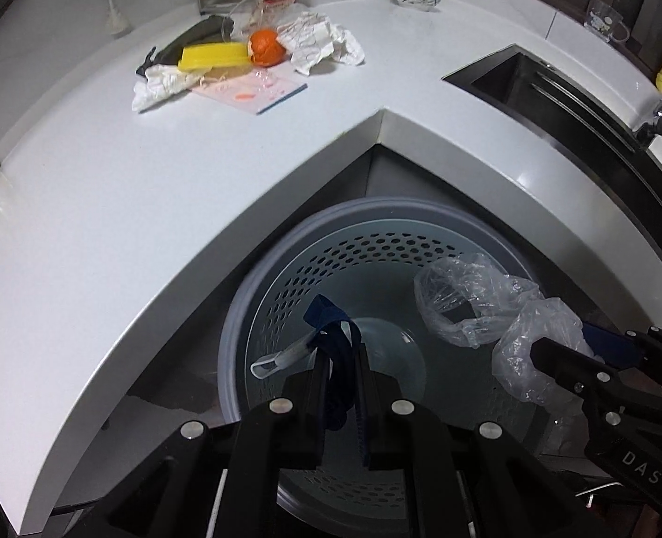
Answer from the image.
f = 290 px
closest to cam between the yellow box located at 213,56 and the dark blue strap located at 336,340? Answer: The dark blue strap
Distance of the grey bin located at 257,322 from the lens? Answer: 0.204 m
Judging from the image, how far is the grey bin located at 257,322 from the point at 387,512? Answer: 0.178 m
So is the point at 221,130 further from the camera than 0.09 m, would you say? Answer: Yes
Looking at this photo, what's the depth of the point at 404,445? Answer: 0.064 m
what is distance of the point at 320,254 to the camera Answer: 0.237 m
